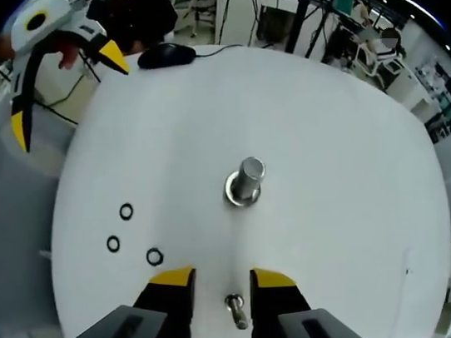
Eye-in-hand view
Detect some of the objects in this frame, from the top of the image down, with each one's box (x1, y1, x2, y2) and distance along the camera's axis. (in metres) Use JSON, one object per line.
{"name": "black computer mouse", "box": [138, 43, 196, 69], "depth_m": 0.233}
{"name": "small metal bolt", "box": [231, 157, 265, 201], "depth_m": 0.122}
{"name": "black rubber ring", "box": [107, 236, 120, 253], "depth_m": 0.168}
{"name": "small metal bolt", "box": [225, 294, 248, 330], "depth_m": 0.146}

